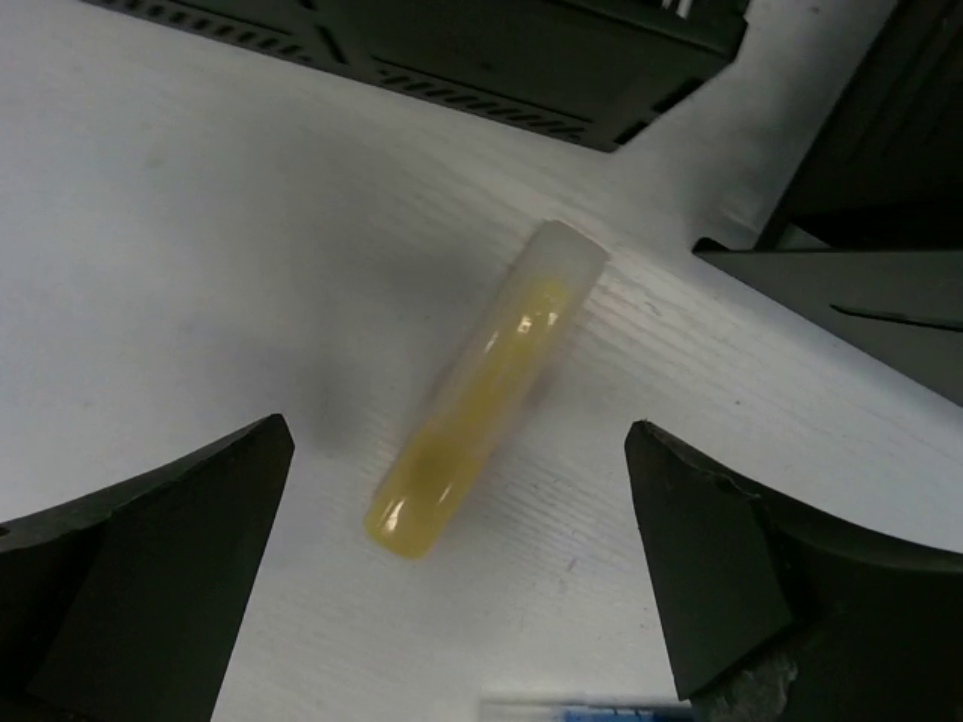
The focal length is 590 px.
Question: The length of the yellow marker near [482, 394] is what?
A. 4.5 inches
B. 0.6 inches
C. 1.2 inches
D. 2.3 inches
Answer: A. 4.5 inches

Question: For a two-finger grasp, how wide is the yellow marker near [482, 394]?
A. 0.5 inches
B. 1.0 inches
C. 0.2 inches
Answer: B. 1.0 inches

